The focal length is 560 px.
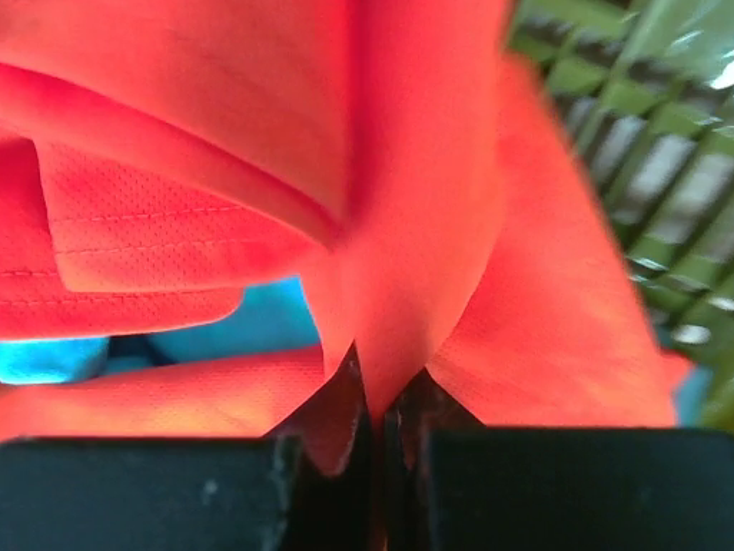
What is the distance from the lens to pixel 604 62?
0.511 ft

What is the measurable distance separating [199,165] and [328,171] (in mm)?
27

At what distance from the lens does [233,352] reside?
17.6cm

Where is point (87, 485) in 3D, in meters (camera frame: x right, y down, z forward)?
(-0.016, 0.012, 0.033)

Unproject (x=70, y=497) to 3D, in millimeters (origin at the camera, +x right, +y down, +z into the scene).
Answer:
(-17, 13, 33)

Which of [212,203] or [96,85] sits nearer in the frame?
[96,85]

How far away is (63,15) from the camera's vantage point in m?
0.093

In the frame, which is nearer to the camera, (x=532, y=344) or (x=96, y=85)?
(x=96, y=85)

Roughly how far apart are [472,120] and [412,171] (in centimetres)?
1.8

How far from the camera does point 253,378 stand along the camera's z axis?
0.551ft

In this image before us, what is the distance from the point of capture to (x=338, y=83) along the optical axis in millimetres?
119

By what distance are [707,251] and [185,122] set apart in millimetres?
166

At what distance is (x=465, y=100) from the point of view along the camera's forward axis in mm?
122

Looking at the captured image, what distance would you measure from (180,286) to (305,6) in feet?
0.216

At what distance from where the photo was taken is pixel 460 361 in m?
0.147

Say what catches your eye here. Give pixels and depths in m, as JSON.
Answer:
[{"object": "bright orange t-shirt", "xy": [409, 140], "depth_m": 0.121}]

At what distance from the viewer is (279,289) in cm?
16.0

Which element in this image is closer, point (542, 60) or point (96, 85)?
point (96, 85)
